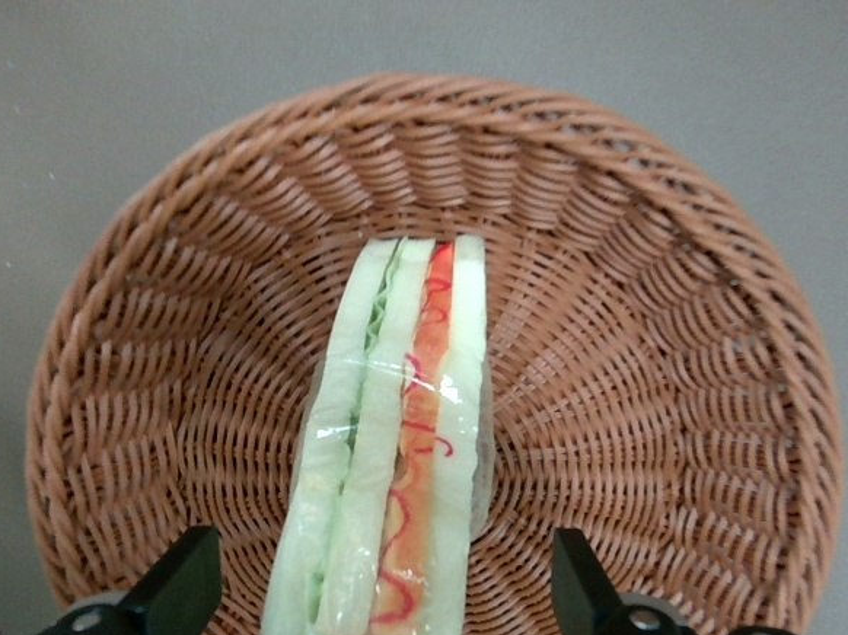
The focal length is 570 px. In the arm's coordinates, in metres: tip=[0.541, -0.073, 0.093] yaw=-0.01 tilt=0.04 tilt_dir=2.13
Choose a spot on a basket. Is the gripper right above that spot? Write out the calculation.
Basket: at (662, 364)
Going straight down, the gripper lands at: (390, 538)
Error right in the image ≈ 0.108 m
Error up in the image ≈ 0.037 m
Image right, in the arm's axes = (cos(yaw), sin(yaw)) = (cos(-0.01), sin(-0.01)) = (1.000, -0.010)
Image up, in the arm's axes = (-sin(yaw), cos(yaw)) = (0.010, 1.000)
Move = error right × image right + error up × image up = 0.108 × (1.000, -0.010) + 0.037 × (0.010, 1.000) = (0.108, 0.036) m
Goal = tip + move = (0.541, -0.073) + (0.108, 0.036) = (0.649, -0.037) m
Length of the move = √(0.108² + 0.036²) = 0.114 m
Lined up (within 0.02 m)? 0.114 ≥ 0.02, so no
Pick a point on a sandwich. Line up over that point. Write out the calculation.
Sandwich: at (399, 481)
Going straight down, the gripper lands at: (390, 538)
Error right in the image ≈ 0.004 m
Error up in the image ≈ 0.021 m
Image right, in the arm's axes = (cos(yaw), sin(yaw)) = (cos(-0.01), sin(-0.01)) = (1.000, -0.010)
Image up, in the arm's axes = (-sin(yaw), cos(yaw)) = (0.010, 1.000)
Move = error right × image right + error up × image up = 0.004 × (1.000, -0.010) + 0.021 × (0.010, 1.000) = (0.004, 0.021) m
Goal = tip + move = (0.541, -0.073) + (0.004, 0.021) = (0.545, -0.052) m
Length of the move = √(0.004² + 0.021²) = 0.021 m
Already lined up (within 0.02 m)? 0.021 ≥ 0.02, so no
